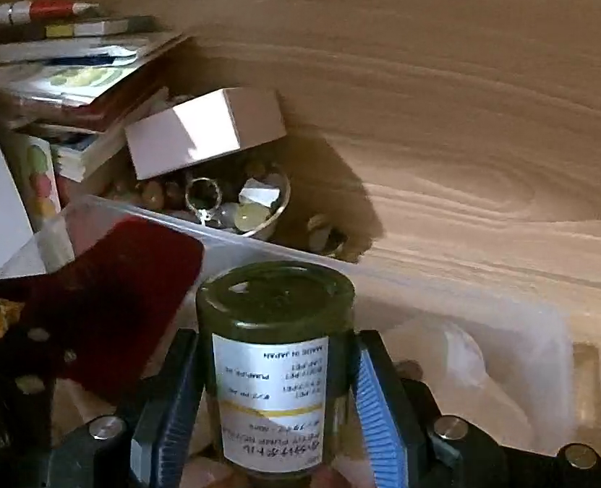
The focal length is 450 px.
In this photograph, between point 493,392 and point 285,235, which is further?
point 285,235

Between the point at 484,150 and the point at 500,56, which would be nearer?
the point at 500,56

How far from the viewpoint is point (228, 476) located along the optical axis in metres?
0.140

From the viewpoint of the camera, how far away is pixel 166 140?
233 millimetres

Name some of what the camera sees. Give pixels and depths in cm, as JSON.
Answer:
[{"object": "upside-down green bottle", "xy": [273, 369], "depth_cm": 9.7}]

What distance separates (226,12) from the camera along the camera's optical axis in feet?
0.817

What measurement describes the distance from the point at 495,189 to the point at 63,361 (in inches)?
10.34

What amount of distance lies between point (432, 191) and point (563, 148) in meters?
0.094

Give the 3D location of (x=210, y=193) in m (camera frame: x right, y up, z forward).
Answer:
(-0.051, 0.029, 0.249)

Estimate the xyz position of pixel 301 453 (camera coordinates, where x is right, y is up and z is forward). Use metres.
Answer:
(0.001, -0.052, 0.103)

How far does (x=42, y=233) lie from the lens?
7.98 inches

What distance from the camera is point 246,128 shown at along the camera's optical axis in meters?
0.231

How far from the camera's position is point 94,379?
0.136 metres

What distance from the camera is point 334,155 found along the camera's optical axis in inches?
11.48

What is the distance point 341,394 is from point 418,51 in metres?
0.203

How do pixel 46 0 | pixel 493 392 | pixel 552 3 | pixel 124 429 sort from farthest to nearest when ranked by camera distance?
pixel 46 0 → pixel 552 3 → pixel 493 392 → pixel 124 429

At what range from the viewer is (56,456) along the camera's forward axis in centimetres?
6.3

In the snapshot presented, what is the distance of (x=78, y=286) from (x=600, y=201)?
0.999 feet
